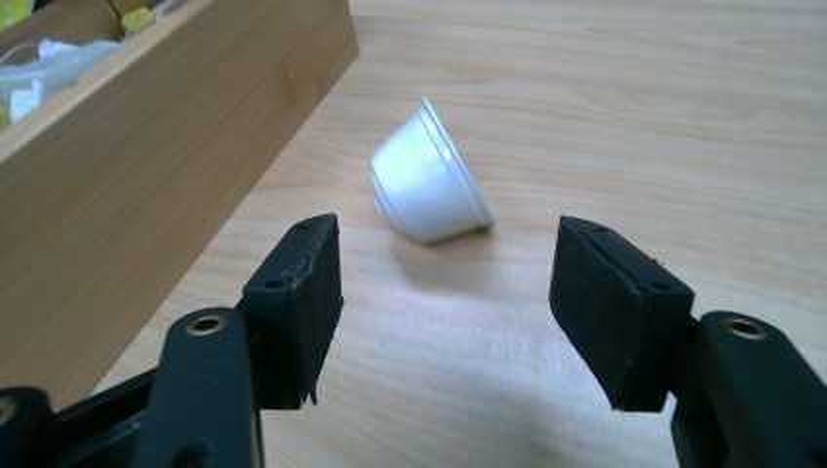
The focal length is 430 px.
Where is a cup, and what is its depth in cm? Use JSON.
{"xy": [430, 186], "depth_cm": 14.5}
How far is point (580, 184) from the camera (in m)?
0.18
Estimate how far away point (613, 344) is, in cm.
7.3
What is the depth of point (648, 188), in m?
0.17
